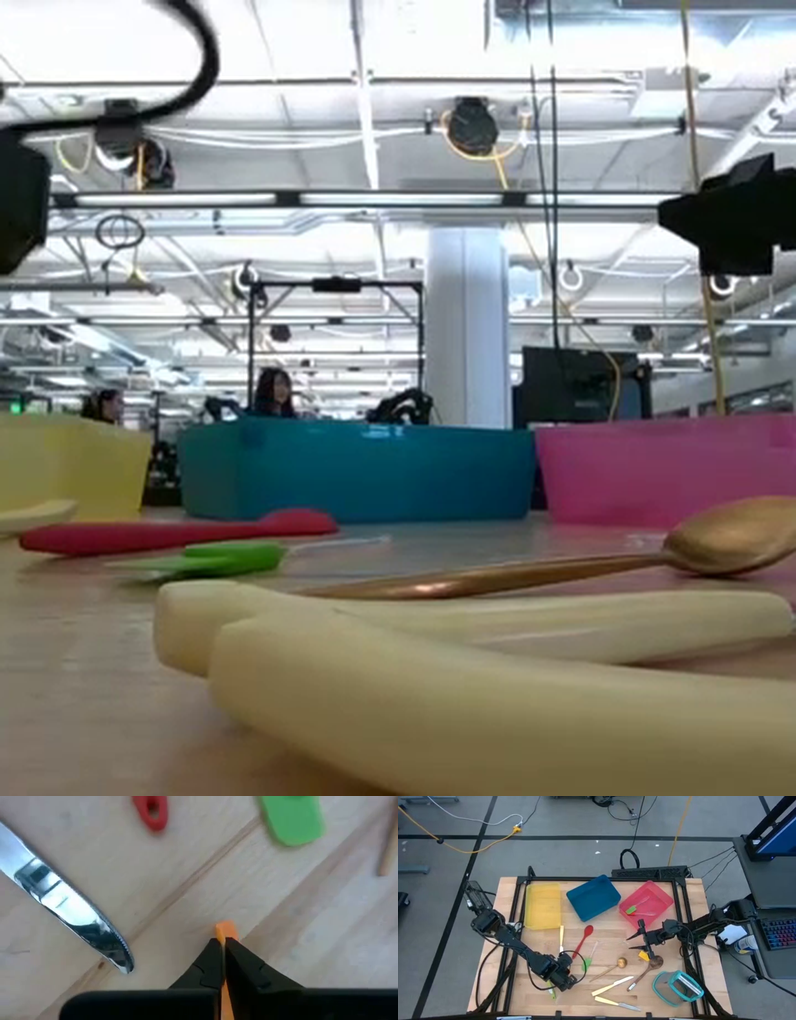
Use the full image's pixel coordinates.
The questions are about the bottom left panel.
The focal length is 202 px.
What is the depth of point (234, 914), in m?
0.11
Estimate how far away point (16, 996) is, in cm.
9.7
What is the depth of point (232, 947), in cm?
9.0
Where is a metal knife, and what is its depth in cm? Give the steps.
Location: (69, 923)
Edges: (51, 912), (73, 886)
Size in pixels = sqrt((73 - 51)^2 + (912 - 886)^2) = 34 px
Real size ≈ 1.6 cm
Depth = focal length * real size / size in pixels = 202 * 1.6 / 34 = 9.5 cm
